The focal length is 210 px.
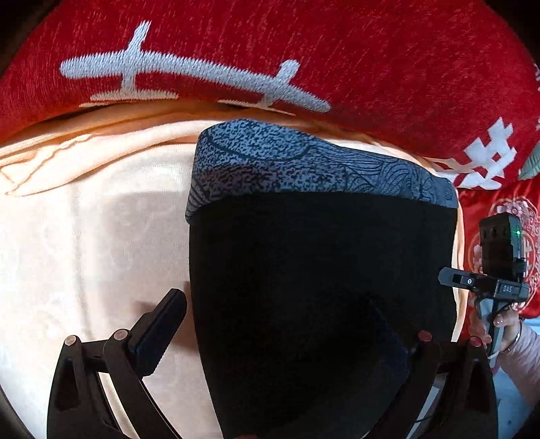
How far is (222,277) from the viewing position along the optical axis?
91mm

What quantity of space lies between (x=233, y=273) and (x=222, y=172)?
0.05m

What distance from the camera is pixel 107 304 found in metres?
0.10

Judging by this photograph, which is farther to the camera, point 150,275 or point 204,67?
point 150,275

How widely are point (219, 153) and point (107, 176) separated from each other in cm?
8.8

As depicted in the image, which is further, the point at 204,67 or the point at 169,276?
the point at 169,276

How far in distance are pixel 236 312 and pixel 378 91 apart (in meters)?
0.15

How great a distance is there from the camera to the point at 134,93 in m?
0.07

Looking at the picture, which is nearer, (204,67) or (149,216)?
(204,67)

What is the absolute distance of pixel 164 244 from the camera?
0.394 feet

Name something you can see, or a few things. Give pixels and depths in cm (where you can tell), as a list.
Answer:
- pants (320, 276)
- peach sheet (84, 236)
- red blanket (304, 51): 7.2 cm

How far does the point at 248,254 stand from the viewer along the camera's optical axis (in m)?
0.09

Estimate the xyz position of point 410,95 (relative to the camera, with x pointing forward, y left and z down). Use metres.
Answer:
(0.102, -0.101, -0.097)

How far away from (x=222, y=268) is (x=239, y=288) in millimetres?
12

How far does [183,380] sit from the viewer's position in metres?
0.11

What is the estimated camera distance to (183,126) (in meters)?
0.11

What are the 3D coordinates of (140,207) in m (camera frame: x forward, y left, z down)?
(0.115, 0.085, -0.014)

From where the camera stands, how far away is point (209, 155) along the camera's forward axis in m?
0.10
